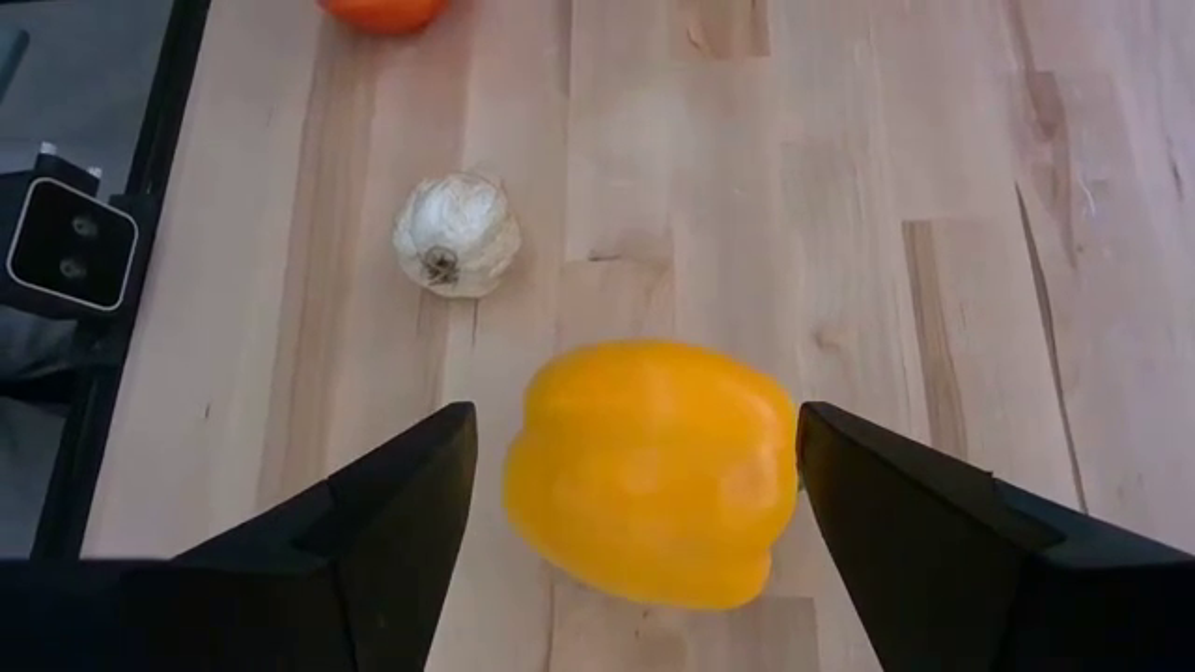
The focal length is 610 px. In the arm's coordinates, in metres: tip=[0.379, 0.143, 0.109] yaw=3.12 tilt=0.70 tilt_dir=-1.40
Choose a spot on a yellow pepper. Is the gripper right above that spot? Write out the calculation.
Yellow pepper: at (650, 465)
Spot straight below the gripper: (668, 464)
Error right in the image: about -0.005 m
Error up in the image: about 0.000 m
Image right, in the arm's axes = (cos(yaw), sin(yaw)) = (cos(3.12), sin(3.12)) = (-1.000, 0.022)
Image up, in the arm's axes = (-sin(yaw), cos(yaw)) = (-0.022, -1.000)
Move = error right * image right + error up * image up = -0.005 * (-1.000, 0.022) + 0.000 * (-0.022, -1.000) = (0.005, 0.000) m
Goal = tip + move = (0.379, 0.143) + (0.005, 0.000) = (0.384, 0.143) m
Distance to move = sqrt(0.005^2 + 0.000^2) = 0.005 m
Lined up (within 0.02 m)? 0.005 < 0.02, so yes
